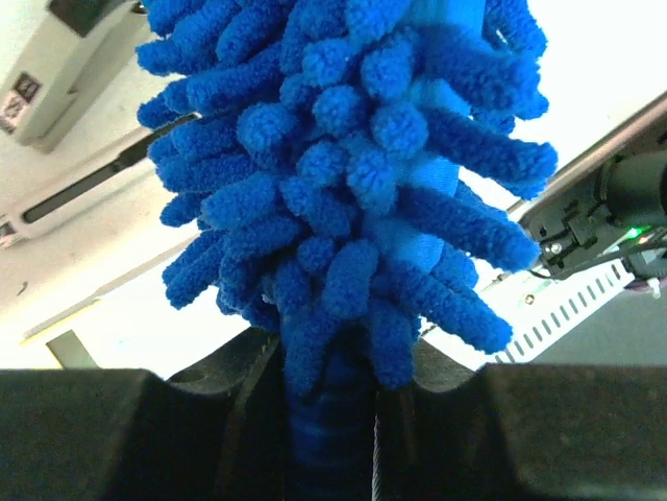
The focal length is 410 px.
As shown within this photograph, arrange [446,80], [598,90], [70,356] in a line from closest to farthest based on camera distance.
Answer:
[446,80] → [70,356] → [598,90]

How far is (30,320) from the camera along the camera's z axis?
30.5 cm

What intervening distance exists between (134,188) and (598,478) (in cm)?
33.1

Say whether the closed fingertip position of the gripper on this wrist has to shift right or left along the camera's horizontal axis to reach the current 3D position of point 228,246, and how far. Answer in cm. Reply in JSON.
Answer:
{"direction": "left", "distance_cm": 2.0}

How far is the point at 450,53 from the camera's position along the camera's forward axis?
71 millimetres

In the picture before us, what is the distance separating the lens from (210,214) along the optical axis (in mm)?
79

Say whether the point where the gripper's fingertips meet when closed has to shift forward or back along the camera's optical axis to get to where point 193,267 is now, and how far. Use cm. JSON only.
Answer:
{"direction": "back", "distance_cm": 5.3}

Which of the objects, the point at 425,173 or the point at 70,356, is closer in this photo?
the point at 425,173

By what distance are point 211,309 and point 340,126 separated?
0.901 ft

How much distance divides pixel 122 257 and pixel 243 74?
27.1cm

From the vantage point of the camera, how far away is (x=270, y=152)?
0.08m

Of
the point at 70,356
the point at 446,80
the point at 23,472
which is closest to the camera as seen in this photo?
the point at 23,472

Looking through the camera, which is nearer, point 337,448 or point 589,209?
point 337,448

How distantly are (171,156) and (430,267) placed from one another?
66mm

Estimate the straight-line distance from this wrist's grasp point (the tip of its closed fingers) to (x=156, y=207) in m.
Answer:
0.22

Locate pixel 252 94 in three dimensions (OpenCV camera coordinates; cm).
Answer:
(-1.7, -3.3, 8.6)

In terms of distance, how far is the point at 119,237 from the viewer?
30.9 centimetres

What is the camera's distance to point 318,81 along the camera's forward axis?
0.241ft

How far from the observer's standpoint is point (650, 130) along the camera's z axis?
36.8 centimetres

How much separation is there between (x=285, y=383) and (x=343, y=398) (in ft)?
0.04

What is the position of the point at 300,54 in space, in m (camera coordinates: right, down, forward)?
(-0.006, -0.037, 0.078)

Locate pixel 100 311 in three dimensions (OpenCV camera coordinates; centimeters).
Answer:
(-17.2, 4.5, 29.9)

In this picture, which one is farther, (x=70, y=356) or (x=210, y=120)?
(x=70, y=356)

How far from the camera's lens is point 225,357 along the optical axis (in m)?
0.09

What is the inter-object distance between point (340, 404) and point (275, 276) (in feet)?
0.10

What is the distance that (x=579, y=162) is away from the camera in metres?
0.37

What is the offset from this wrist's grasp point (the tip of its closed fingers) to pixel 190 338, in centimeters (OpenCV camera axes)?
(-11.1, 5.2, 17.1)
